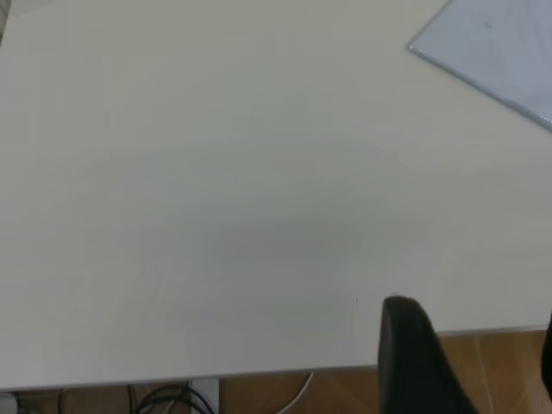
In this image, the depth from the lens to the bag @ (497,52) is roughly 58.8 cm.
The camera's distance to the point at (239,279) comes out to 48.8 cm.
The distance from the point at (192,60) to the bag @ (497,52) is 33.7 cm.
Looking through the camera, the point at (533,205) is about 51.2 cm away.
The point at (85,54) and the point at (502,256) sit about 49.1 cm from each other.
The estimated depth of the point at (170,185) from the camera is 53.0 cm.
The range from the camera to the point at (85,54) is 60.2 cm.
